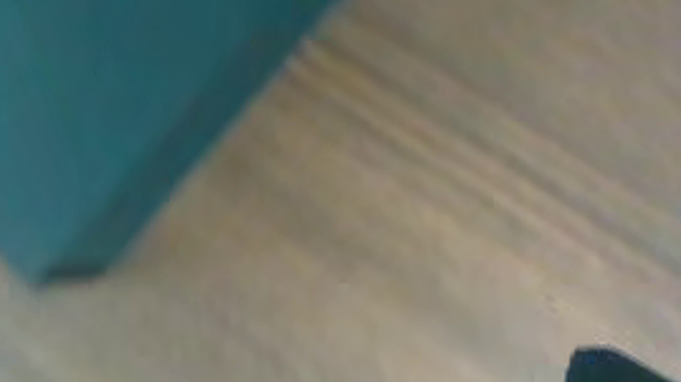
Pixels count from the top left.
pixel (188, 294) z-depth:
0.37 metres
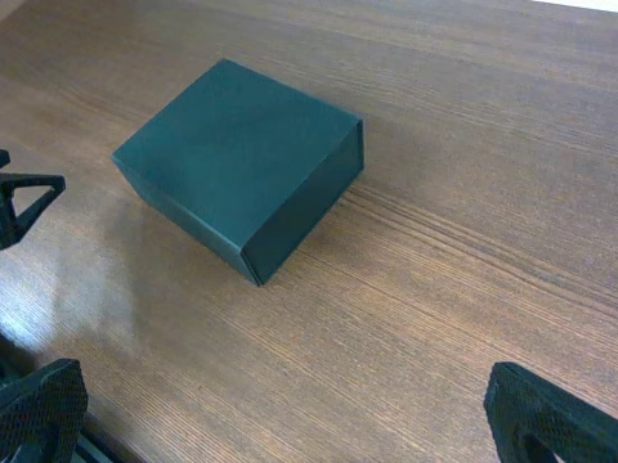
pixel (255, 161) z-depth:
0.41 metres
